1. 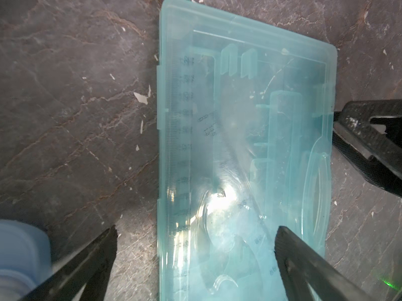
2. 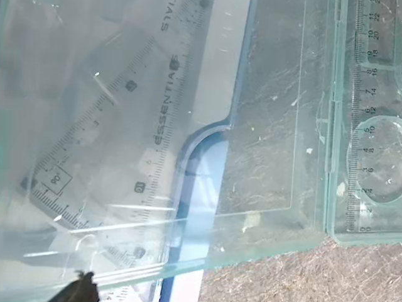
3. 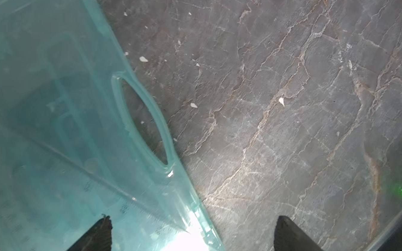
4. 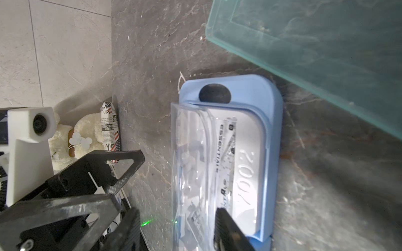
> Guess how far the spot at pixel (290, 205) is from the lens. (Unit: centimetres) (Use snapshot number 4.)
12.3 cm, roughly.
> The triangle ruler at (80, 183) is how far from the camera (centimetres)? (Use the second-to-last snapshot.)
Roughly 16.7 cm.
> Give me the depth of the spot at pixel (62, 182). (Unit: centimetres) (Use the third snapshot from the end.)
Around 19.6 cm.
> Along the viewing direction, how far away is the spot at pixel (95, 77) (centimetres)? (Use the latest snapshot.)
Approximately 48.3 cm.
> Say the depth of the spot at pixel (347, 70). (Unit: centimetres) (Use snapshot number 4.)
The camera is 9.4 cm from the spot at pixel (347, 70).
